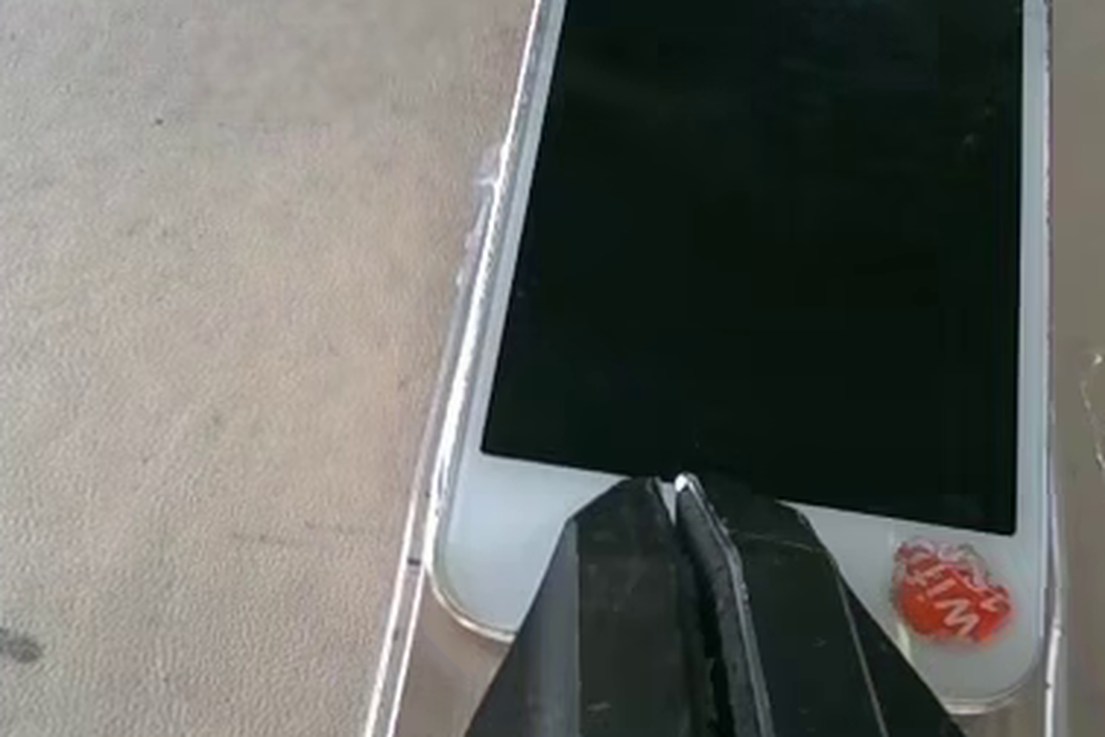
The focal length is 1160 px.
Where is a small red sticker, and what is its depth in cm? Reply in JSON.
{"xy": [951, 595], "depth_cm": 10.5}
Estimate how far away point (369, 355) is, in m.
0.123
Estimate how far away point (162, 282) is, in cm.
12.7
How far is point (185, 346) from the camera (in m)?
0.123
